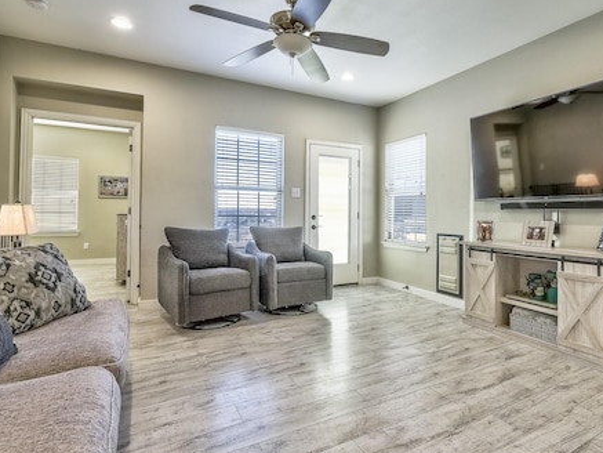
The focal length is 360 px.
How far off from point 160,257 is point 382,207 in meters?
3.16

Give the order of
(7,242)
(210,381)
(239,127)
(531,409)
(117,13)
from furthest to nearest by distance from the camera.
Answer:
1. (239,127)
2. (7,242)
3. (117,13)
4. (210,381)
5. (531,409)

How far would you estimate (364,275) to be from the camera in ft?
18.5

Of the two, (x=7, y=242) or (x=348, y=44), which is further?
(x=7, y=242)

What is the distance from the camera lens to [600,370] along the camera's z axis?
7.77 ft

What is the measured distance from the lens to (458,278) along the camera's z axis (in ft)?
13.6

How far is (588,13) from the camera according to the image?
2.64 m

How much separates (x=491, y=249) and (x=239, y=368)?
7.85ft

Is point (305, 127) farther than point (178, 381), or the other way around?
point (305, 127)

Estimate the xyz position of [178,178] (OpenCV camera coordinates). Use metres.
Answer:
(-1.43, -0.58, 4.57)

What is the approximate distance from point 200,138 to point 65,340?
3181 millimetres

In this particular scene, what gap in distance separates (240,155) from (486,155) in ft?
9.85

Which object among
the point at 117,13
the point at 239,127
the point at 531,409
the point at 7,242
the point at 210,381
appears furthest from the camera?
the point at 239,127

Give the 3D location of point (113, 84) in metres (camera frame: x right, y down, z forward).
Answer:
(-2.03, -1.57, 4.25)

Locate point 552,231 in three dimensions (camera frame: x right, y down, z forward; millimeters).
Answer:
(2229, 42, 2955)

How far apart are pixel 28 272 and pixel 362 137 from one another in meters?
4.41

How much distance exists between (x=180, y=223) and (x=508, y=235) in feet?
12.2

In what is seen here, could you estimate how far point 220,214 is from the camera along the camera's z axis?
15.8ft

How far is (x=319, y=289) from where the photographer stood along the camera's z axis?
13.7 ft

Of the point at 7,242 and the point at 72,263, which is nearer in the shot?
the point at 7,242

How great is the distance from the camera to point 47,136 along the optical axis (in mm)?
7457

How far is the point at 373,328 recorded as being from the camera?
3507 mm

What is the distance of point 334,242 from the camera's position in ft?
17.7
